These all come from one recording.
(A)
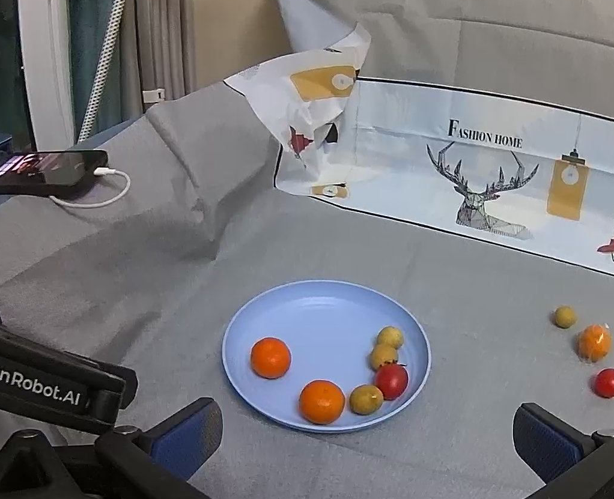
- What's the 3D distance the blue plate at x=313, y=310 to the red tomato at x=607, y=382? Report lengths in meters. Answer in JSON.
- {"answer_m": 0.32}
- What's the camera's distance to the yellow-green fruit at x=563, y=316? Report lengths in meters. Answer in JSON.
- {"answer_m": 0.46}
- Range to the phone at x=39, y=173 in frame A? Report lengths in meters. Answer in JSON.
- {"answer_m": 0.40}
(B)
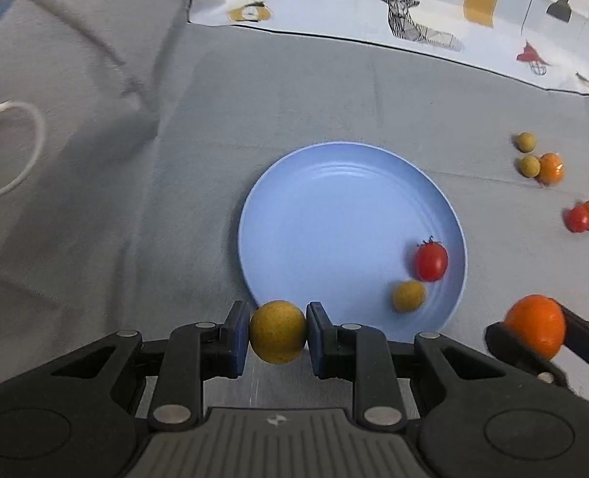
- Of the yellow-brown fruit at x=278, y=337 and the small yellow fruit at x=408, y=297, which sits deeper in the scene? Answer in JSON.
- {"answer": "small yellow fruit"}
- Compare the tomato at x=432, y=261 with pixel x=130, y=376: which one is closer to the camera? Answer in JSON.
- {"answer": "pixel x=130, y=376"}
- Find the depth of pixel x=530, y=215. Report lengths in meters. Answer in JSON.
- {"answer_m": 0.34}
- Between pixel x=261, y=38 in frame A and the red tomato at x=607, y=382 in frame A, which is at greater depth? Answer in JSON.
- {"answer": "pixel x=261, y=38 in frame A"}
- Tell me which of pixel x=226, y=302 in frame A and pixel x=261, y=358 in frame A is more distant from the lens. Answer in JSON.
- {"answer": "pixel x=226, y=302 in frame A"}
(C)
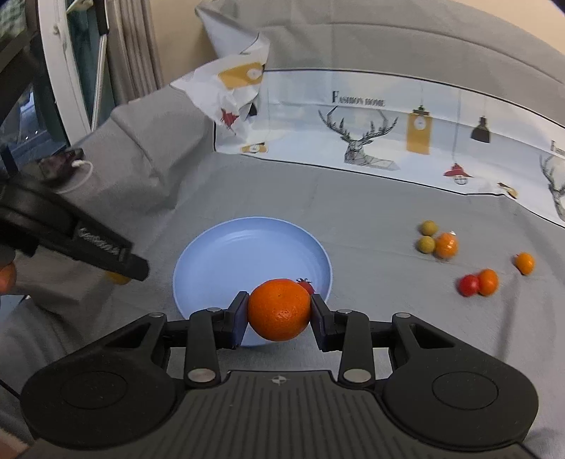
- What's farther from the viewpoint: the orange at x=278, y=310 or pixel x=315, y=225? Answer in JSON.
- {"answer": "pixel x=315, y=225"}
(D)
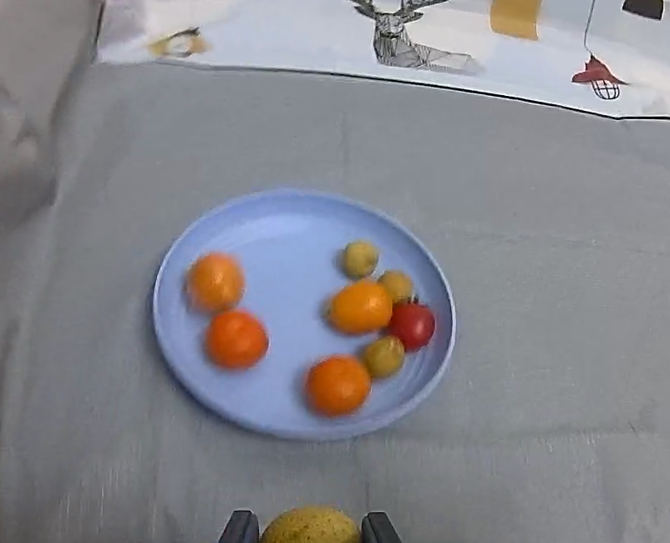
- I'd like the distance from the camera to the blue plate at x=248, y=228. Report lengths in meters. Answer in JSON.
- {"answer_m": 0.44}
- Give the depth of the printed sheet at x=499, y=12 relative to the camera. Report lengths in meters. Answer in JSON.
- {"answer_m": 0.70}
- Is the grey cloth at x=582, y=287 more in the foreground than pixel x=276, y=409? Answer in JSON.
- {"answer": false}
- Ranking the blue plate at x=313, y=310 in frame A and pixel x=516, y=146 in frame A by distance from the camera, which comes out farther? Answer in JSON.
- {"answer": "pixel x=516, y=146 in frame A"}
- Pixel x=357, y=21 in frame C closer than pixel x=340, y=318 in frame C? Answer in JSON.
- {"answer": false}
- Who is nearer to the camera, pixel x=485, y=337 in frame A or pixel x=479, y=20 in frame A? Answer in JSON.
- {"answer": "pixel x=485, y=337 in frame A"}
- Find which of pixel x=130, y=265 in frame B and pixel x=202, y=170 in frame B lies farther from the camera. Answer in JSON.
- {"answer": "pixel x=202, y=170 in frame B"}
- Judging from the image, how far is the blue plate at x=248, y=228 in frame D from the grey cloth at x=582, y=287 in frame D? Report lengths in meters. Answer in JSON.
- {"answer_m": 0.26}
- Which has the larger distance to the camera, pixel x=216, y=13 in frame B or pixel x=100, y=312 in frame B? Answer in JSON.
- {"answer": "pixel x=216, y=13 in frame B"}
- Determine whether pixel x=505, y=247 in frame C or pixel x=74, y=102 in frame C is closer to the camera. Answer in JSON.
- {"answer": "pixel x=505, y=247 in frame C"}
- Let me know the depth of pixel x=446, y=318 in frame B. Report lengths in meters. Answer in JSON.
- {"answer_m": 0.26}
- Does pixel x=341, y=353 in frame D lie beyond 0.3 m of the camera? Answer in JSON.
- {"answer": true}
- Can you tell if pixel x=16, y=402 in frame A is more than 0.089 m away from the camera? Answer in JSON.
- {"answer": true}
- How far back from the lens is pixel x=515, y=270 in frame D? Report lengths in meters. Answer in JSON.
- {"answer_m": 0.47}
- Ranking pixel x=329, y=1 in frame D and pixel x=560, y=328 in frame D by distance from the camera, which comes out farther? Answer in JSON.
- {"answer": "pixel x=329, y=1 in frame D"}
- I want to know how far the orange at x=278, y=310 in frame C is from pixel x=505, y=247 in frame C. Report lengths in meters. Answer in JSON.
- {"answer_m": 0.46}
